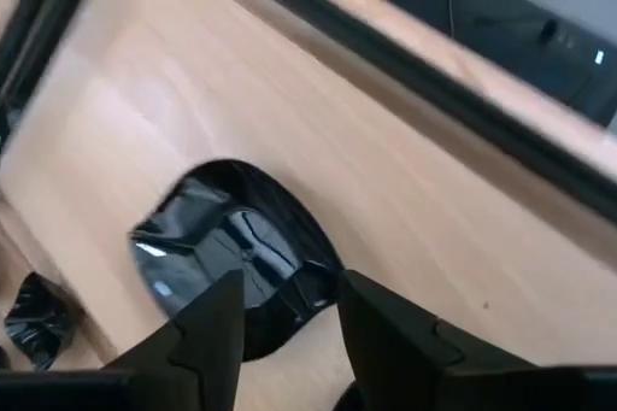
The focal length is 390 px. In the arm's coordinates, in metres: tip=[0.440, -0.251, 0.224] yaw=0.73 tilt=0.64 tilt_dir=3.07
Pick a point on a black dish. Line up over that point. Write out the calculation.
Black dish: at (229, 223)
Where the gripper would land: (357, 271)
Offset right in the picture ~ -0.048 m
Offset up in the picture ~ 0.020 m
Picture right, in the arm's axes = (cos(yaw), sin(yaw)) = (cos(0.73), sin(0.73)) = (0.745, 0.667)
Picture up, in the arm's axes = (-sin(yaw), cos(yaw)) = (-0.667, 0.745)
Move = offset right * picture right + offset up * picture up = -0.048 * (0.745, 0.667) + 0.020 * (-0.667, 0.745) = (-0.049, -0.017) m
Target = tip + move = (0.440, -0.251) + (-0.049, -0.017) = (0.391, -0.268) m
Distance to move = sqrt((-0.049)**2 + (-0.017)**2) = 0.052 m
Already lined up (within 0.02 m)? 0.052 >= 0.02, so no
